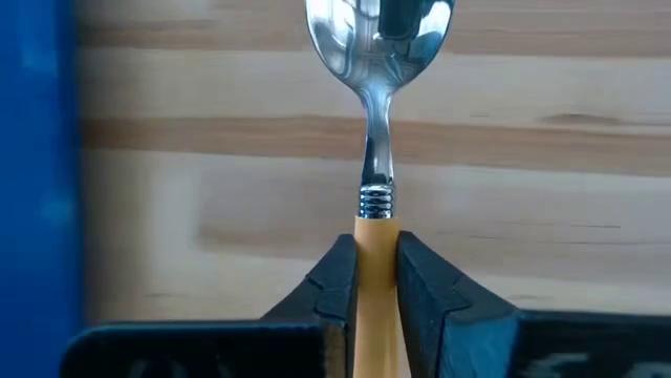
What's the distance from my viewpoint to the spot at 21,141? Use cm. 13.2 centimetres
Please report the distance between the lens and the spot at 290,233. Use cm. 15.3 centimetres
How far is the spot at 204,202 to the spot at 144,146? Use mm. 38 millimetres
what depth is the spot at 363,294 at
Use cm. 9.8 centimetres
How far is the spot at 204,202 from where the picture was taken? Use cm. 15.4 centimetres
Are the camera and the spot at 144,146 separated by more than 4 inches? yes
